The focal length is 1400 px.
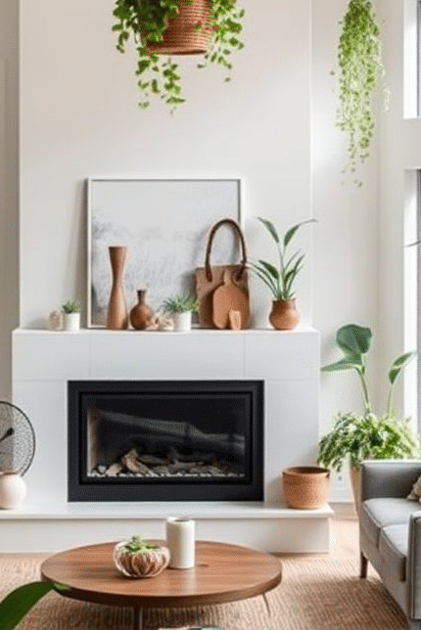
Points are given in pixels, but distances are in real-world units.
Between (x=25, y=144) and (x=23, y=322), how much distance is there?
3.06 ft

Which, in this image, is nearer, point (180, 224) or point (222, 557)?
point (222, 557)

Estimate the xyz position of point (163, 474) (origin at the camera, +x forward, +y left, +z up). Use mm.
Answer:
(7358, 243, -828)

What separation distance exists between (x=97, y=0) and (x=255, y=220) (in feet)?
4.65

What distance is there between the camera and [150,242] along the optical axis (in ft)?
24.2

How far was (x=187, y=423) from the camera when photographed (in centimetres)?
742

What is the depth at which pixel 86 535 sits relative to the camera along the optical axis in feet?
23.3

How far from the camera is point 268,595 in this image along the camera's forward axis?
6324mm

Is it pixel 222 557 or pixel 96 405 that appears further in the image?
pixel 96 405

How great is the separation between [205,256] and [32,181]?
99cm

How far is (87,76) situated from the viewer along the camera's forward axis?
7246 mm

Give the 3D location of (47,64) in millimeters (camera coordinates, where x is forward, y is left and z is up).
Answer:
(7224, 851, 1310)

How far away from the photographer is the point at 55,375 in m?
7.20

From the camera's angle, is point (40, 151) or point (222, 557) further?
point (40, 151)

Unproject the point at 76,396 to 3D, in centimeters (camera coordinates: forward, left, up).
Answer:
(726, 69, -42)

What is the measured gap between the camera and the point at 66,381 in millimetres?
7211

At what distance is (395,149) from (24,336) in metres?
2.47

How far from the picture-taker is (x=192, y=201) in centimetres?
735

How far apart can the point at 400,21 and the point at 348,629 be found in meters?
3.76

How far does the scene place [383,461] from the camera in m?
6.78

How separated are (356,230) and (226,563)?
9.66ft
